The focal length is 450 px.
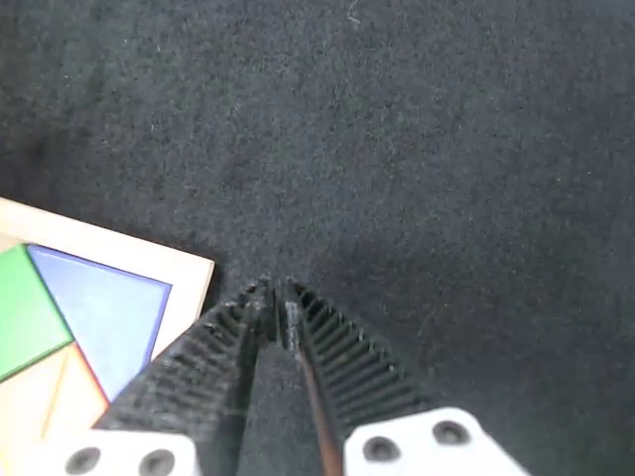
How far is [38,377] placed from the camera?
146mm

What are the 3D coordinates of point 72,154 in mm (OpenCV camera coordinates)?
(-82, -27, 156)

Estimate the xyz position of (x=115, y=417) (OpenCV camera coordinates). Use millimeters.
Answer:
(-35, 34, 82)

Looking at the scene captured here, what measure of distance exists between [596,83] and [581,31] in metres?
0.020

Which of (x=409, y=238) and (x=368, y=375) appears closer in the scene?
(x=368, y=375)

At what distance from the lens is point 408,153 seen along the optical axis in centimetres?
16.1

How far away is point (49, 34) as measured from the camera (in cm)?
15.7

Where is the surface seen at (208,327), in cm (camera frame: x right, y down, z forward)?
(-2.4, 2.3, 10.7)

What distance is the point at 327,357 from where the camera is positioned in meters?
0.099

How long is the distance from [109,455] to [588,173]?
0.171 m

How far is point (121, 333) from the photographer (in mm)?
149

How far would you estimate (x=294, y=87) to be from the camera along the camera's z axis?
0.160 m

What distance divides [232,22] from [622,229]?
158mm

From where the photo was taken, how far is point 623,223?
0.163 metres

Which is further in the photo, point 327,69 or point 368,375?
point 327,69

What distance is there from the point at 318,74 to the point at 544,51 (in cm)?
8.3

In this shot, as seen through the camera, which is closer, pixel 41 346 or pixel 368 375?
pixel 368 375

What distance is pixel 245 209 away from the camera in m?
0.158

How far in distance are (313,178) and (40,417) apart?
11.9 cm

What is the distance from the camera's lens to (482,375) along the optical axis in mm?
159
